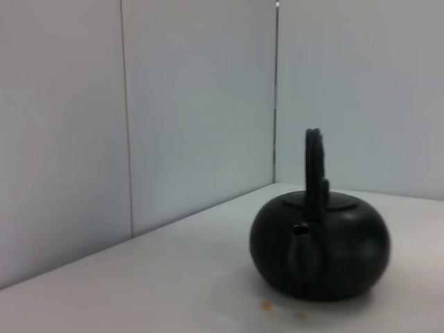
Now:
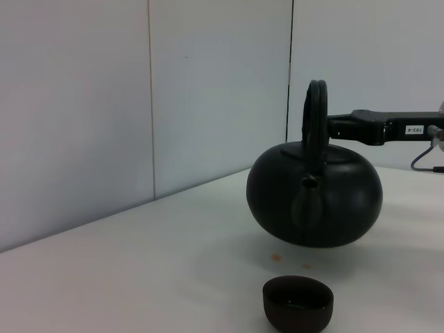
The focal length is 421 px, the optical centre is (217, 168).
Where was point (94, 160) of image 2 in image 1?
[63, 196]
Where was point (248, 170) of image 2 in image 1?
[236, 198]
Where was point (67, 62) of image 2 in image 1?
[32, 90]
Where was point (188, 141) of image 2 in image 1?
[170, 171]
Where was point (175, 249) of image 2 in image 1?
[153, 297]
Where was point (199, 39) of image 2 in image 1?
[180, 62]
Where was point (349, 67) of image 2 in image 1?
[338, 89]
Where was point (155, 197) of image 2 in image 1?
[135, 233]
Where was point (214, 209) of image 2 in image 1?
[198, 246]
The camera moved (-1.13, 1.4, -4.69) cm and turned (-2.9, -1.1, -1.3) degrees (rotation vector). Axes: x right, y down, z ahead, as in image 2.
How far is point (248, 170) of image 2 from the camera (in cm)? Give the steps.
Same point in image 1: (236, 198)
Lens distortion: small
Corrected for the turn = (236, 198) rotated by (2.9, 1.1, 1.3) degrees = (244, 177)
Shift in y = 177 - 170 = 7 px, too small to triangulate
Depth by eye ≈ 83.6 cm
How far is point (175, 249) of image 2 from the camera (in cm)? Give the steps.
Same point in image 1: (153, 297)
Lens distortion: small
Corrected for the turn = (153, 297) rotated by (2.9, 1.1, 1.3) degrees = (159, 272)
Shift in y = 272 - 249 = 23 px
Pixels from centre = 272 - 168 = 104 px
Depth = (focal length · move down - pixels from centre · move ahead) / shift = (421 · 1.4 - 104 · (-4.69)) / 23 = (589.4 - (-487.76)) / 23 = 1077.16 / 23 = 46.8 cm
